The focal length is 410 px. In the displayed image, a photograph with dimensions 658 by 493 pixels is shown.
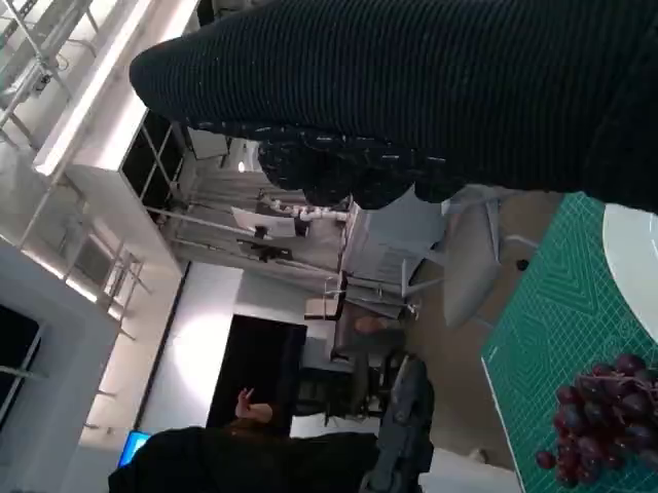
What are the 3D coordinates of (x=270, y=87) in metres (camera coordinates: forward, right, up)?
(0.076, -0.011, 0.029)

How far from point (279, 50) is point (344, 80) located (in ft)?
0.046

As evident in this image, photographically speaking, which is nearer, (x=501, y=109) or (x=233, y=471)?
(x=501, y=109)

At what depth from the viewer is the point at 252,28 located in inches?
3.02

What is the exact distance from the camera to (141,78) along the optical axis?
0.089 meters

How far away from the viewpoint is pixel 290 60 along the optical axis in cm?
7.3

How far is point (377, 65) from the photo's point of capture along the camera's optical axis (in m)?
0.068

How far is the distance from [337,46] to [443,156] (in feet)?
0.084

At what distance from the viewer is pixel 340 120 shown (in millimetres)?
73

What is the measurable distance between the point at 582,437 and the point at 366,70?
0.404m

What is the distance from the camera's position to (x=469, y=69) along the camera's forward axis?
62 mm

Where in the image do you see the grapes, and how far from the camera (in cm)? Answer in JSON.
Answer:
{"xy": [596, 421], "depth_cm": 34.5}

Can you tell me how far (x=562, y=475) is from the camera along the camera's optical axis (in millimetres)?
387

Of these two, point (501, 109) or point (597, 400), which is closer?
point (501, 109)

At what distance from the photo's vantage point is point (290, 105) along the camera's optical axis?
76mm

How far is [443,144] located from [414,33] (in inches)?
0.71

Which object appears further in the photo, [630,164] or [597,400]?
[597,400]

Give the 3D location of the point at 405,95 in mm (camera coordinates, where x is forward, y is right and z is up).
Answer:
(67, 13, 24)
